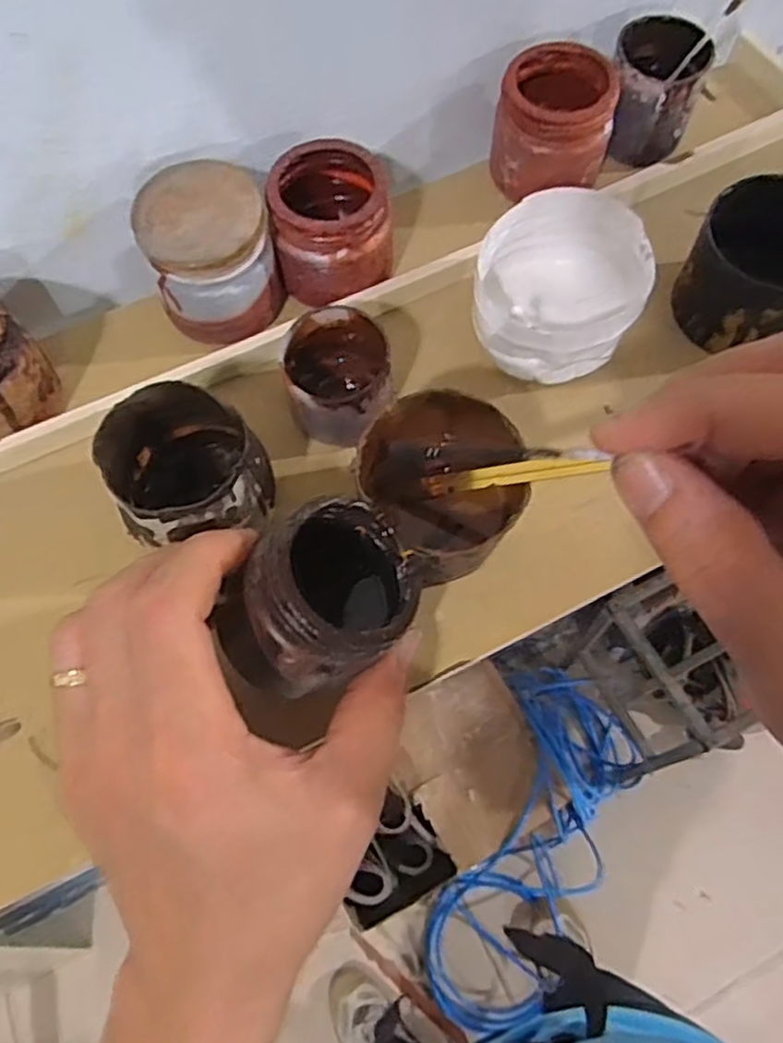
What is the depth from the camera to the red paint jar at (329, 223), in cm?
34.2
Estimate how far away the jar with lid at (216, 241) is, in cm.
33.3
